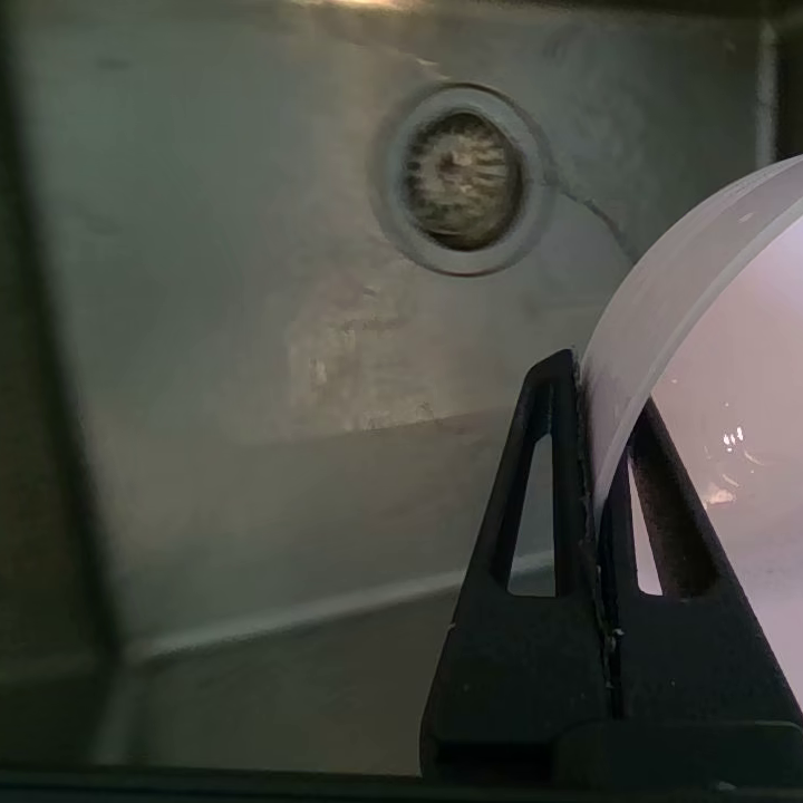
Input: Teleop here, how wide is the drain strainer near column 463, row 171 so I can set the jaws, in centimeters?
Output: About 11.6 centimeters, judging by the image.
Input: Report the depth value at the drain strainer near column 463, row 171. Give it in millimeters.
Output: Its depth is about 471 millimeters.
